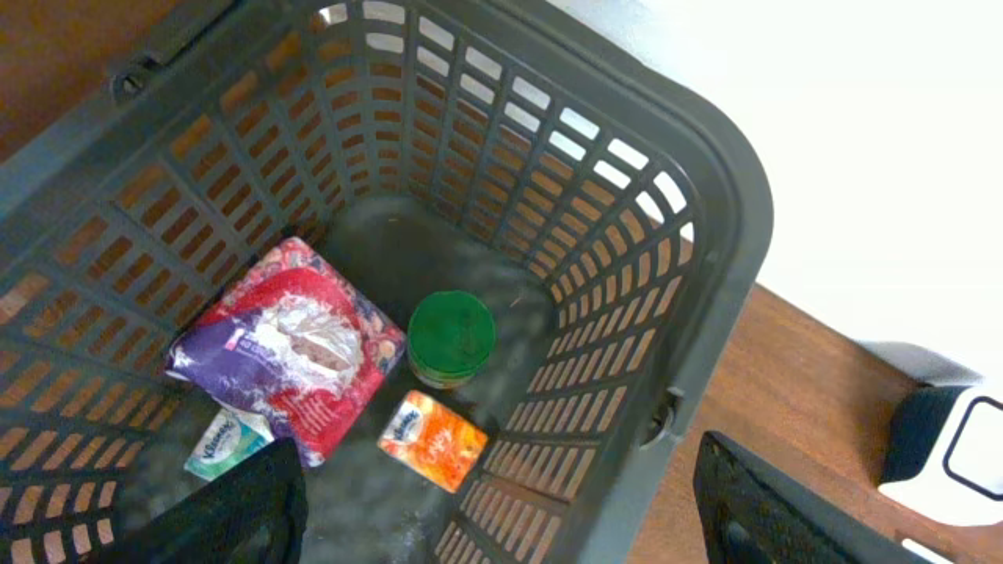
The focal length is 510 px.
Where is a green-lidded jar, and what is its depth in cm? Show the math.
Position in the image: (450, 326)
Endpoints: (408, 339), (494, 339)
Apparent size = 494 - 408 = 86 px
Physical size ≈ 6.4 cm
Depth = focal length · physical size / apparent size = 510 · 6.4 / 86 = 38.0 cm
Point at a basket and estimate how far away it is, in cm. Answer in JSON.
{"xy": [433, 133], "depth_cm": 38.0}
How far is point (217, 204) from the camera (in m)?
0.311
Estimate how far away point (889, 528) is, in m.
0.517
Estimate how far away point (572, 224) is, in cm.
39.1
